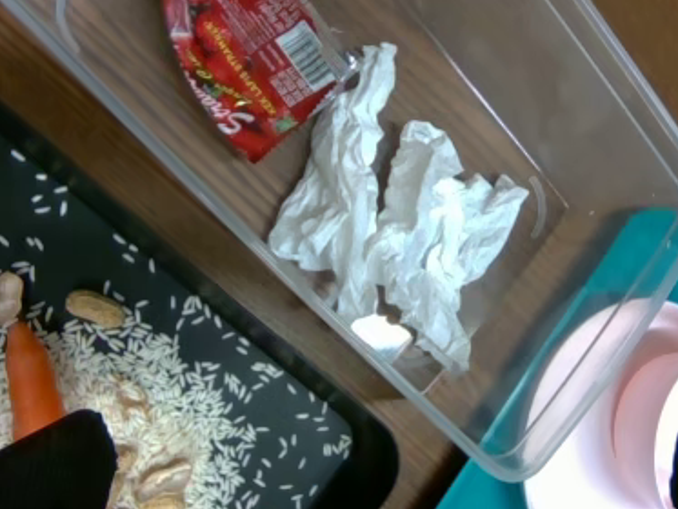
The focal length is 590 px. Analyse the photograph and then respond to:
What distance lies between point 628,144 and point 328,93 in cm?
16.0

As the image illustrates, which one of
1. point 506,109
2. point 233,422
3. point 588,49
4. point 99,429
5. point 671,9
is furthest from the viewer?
point 671,9

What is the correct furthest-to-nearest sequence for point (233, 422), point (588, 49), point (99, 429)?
point (233, 422) → point (588, 49) → point (99, 429)

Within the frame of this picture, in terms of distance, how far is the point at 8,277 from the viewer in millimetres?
276

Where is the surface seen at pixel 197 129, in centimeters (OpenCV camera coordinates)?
(-7.0, -6.3, 30.2)

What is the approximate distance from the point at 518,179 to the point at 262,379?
0.194 m

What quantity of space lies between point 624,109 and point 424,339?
15.8cm

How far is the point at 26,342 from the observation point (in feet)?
0.889

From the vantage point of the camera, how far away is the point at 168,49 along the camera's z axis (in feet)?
0.977

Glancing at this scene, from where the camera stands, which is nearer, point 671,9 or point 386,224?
point 386,224

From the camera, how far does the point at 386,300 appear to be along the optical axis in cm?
32.5

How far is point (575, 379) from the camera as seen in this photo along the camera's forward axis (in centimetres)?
28.3

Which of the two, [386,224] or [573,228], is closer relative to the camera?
[386,224]

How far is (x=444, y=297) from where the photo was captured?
0.322 metres

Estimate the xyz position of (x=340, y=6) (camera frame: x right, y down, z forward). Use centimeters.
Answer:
(0.1, -13.8, 32.5)

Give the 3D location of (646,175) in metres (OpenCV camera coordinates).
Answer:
(0.167, -0.043, 0.305)

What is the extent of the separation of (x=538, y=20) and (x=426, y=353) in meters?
0.188

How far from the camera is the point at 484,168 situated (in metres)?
0.352

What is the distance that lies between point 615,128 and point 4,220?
299 mm

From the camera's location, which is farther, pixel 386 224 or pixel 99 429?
pixel 386 224

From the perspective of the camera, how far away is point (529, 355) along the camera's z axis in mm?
358

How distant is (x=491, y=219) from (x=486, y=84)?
0.267 ft

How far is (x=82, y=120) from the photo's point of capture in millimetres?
288
